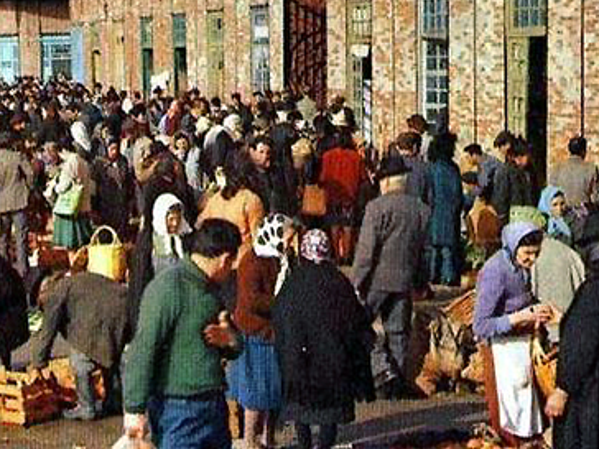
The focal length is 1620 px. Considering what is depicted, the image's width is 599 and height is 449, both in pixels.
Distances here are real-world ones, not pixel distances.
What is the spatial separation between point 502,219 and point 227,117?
180 inches

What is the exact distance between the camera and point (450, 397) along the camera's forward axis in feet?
41.2

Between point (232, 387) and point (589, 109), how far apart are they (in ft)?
44.0

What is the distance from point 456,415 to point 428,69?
15879 millimetres

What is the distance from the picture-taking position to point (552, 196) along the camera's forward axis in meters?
13.8

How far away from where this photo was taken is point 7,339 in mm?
12109

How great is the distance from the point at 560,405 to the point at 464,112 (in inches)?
706

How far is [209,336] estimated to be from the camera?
24.6 feet

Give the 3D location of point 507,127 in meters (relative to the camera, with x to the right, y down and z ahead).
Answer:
(3.09, -1.45, 24.49)

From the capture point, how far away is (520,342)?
366 inches

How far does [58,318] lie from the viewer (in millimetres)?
11281

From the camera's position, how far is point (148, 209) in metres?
13.9

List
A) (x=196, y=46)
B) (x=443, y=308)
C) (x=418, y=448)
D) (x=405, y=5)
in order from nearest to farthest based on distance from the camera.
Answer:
(x=418, y=448)
(x=443, y=308)
(x=405, y=5)
(x=196, y=46)

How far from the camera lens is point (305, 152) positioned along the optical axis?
685 inches

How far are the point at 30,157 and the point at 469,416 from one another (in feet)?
26.5

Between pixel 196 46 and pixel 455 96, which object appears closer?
pixel 455 96

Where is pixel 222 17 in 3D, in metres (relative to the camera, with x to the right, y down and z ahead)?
(-1.74, -4.72, 36.70)

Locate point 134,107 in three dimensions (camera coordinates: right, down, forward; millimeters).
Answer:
(-2706, -1916, 26367)

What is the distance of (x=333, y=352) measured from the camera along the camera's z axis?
9.42 metres

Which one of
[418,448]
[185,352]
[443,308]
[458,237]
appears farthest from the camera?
[458,237]

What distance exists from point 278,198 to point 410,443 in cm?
712

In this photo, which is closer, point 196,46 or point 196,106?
point 196,106

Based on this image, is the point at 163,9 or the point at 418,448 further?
the point at 163,9
